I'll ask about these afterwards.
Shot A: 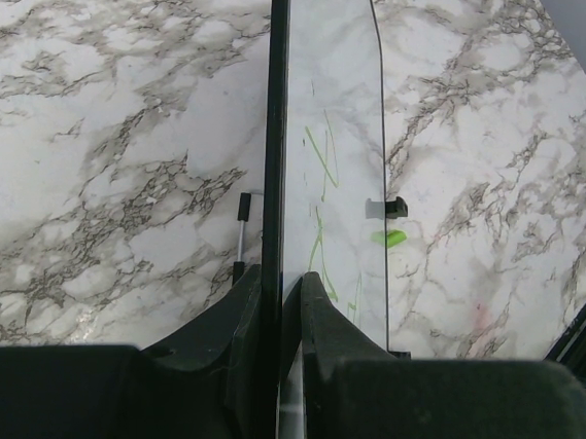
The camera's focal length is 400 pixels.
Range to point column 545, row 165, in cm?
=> roughly 54.1 cm
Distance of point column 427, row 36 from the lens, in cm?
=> roughly 51.3 cm
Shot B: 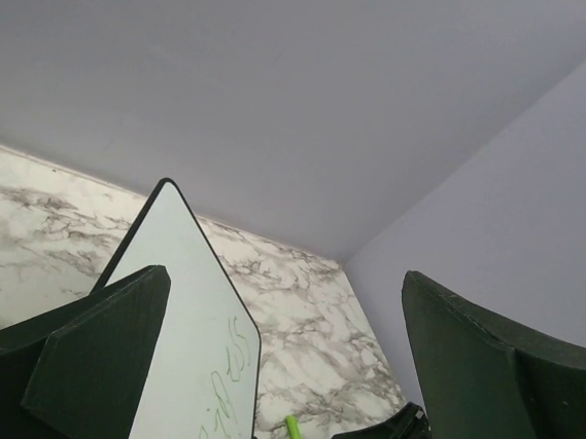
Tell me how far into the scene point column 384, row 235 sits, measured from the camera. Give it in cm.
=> roughly 103.4 cm
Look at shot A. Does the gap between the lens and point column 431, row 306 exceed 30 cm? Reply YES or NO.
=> YES
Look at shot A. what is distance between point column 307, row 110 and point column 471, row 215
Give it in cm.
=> roughly 38.0 cm
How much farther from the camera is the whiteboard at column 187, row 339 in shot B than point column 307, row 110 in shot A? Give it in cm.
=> 24.5 cm
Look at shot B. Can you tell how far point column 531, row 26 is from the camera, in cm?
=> roughly 70.9 cm
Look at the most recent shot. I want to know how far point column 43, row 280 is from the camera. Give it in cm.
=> roughly 47.2 cm
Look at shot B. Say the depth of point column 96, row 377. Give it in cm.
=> roughly 9.9 cm
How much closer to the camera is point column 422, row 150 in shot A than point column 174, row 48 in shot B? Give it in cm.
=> 7.6 cm
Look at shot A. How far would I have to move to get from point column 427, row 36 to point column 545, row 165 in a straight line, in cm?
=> roughly 23.5 cm
